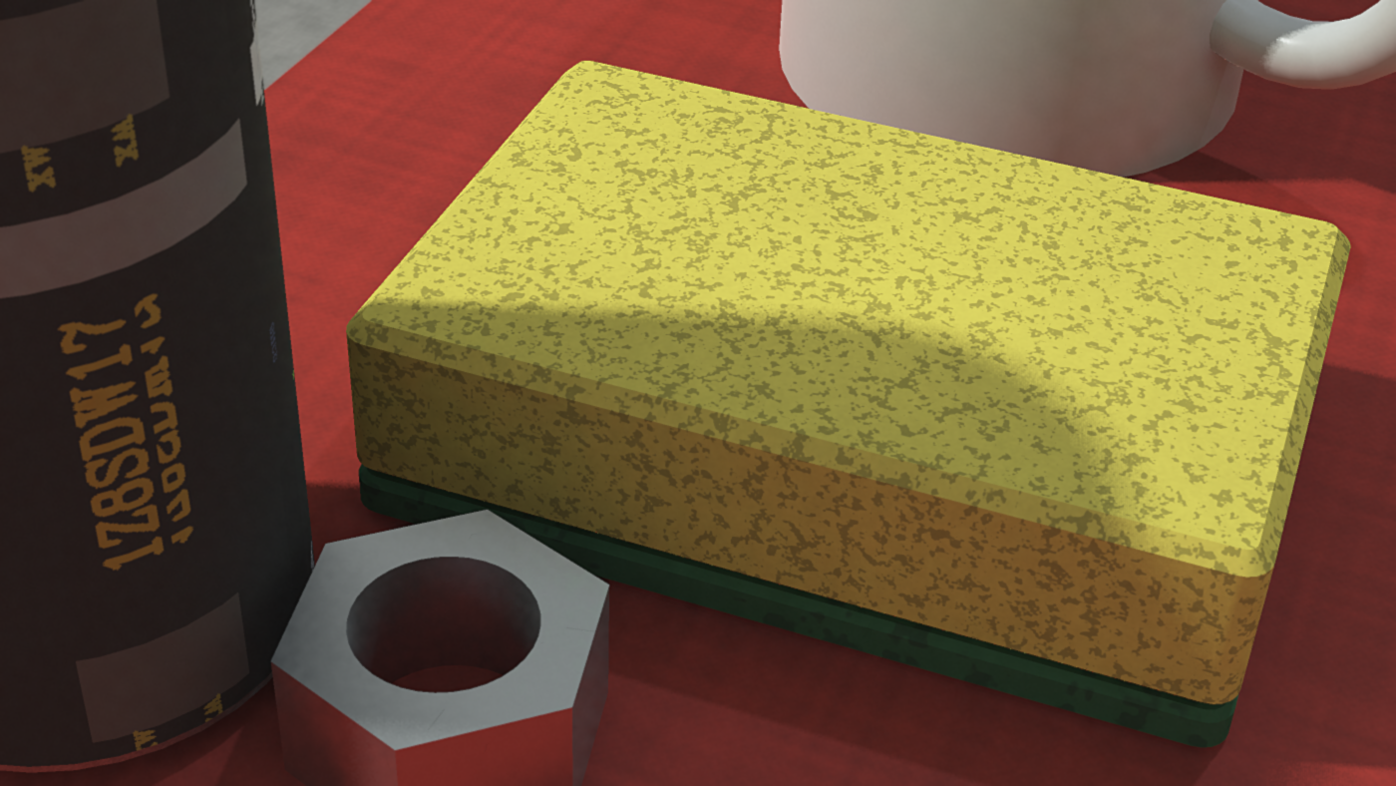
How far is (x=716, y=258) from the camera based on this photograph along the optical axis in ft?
0.855

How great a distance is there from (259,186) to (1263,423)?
0.113m

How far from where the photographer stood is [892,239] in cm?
26.5

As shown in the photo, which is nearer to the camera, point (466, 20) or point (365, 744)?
point (365, 744)

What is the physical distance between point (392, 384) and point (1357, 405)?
131 mm

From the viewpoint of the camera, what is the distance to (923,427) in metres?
0.236

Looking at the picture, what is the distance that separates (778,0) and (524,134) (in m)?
0.106

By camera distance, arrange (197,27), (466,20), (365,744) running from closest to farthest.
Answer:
(197,27)
(365,744)
(466,20)

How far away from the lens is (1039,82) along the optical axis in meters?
0.319

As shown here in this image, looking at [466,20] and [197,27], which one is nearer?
[197,27]

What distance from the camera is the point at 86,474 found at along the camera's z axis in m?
0.203

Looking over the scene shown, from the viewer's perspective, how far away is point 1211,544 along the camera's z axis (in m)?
0.223

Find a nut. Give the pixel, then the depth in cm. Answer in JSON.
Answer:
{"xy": [436, 620], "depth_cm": 24.1}

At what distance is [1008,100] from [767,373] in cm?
9.8

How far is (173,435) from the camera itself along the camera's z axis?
0.679 ft

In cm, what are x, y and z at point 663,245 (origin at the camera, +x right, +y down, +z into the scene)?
(-0.4, -1.8, 26.2)

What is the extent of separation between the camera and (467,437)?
251 mm

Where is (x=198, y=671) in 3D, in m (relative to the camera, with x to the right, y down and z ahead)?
(-0.053, 0.030, 0.226)
